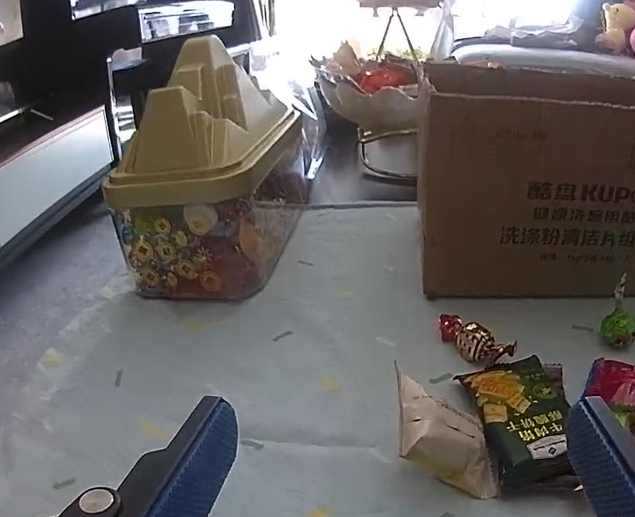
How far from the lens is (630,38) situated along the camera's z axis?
6.465 feet

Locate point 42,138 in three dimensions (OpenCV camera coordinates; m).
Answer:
(-0.848, -0.359, 1.290)

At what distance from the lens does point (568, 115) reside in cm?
26.5

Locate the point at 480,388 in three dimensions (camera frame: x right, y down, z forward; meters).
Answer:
(0.085, 0.070, 0.244)

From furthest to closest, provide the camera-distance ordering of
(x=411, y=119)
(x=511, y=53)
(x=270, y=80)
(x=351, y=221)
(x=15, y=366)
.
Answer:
(x=511, y=53)
(x=15, y=366)
(x=270, y=80)
(x=411, y=119)
(x=351, y=221)

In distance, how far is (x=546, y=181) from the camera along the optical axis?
0.290 metres

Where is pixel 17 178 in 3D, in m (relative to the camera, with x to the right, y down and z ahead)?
(-0.857, -0.225, 1.185)

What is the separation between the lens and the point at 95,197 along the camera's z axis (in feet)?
5.962

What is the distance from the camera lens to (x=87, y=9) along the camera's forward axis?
156.9 centimetres

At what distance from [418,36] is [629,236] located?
68.5 centimetres

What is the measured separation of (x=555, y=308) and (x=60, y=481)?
1.136 feet

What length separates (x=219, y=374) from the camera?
30.2 cm

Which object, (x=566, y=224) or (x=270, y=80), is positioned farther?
(x=270, y=80)

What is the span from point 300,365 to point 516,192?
178mm

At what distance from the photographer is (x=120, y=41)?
148.3 cm

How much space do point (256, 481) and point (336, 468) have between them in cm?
4.1

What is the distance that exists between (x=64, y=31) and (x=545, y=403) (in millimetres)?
1870

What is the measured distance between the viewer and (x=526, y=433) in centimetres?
20.7

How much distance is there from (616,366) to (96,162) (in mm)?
1702

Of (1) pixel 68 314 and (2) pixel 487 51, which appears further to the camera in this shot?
(2) pixel 487 51

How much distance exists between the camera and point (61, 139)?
1.372 metres

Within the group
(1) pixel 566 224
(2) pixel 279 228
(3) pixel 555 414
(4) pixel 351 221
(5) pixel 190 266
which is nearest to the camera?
(3) pixel 555 414

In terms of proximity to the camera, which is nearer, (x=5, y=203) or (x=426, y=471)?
(x=426, y=471)
